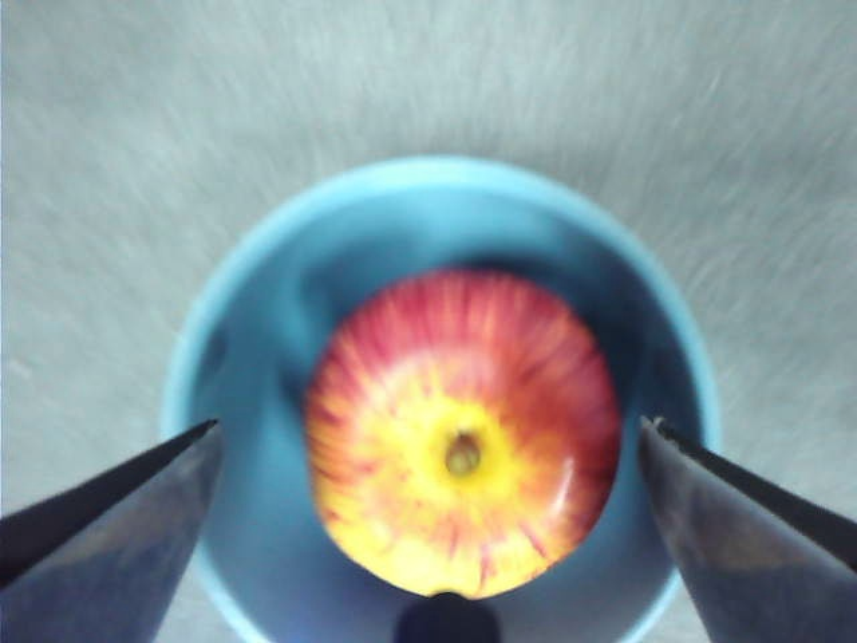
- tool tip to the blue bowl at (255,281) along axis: 2 centimetres
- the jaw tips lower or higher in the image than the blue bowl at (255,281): Lower
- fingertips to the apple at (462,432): 1 centimetre
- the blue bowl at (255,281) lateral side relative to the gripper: Left
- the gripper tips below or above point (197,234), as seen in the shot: Below
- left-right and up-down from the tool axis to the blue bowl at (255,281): Left by 4 centimetres; up by 3 centimetres
